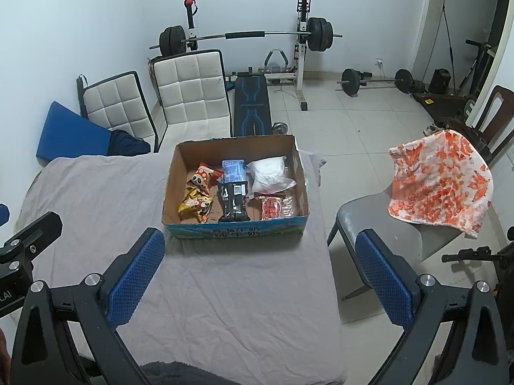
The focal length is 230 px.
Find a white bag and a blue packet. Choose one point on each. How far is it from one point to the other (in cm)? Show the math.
White bag: at (270, 174), depth: about 62.1 cm
Blue packet: at (233, 169), depth: about 66.1 cm
Difference across the image: about 10.6 cm
Depth difference = 66.1 - 62.1 = 4.0 cm
Distance = sqrt(difference across the image^2 + depth difference^2) = sqrt(10.6^2 + 4.0^2) = 11.3 cm
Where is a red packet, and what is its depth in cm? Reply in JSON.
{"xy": [276, 208], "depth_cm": 58.5}
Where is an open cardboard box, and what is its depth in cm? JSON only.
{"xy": [175, 180], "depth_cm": 60.6}
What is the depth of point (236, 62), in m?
2.231
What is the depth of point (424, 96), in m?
2.217
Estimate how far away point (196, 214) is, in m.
0.601
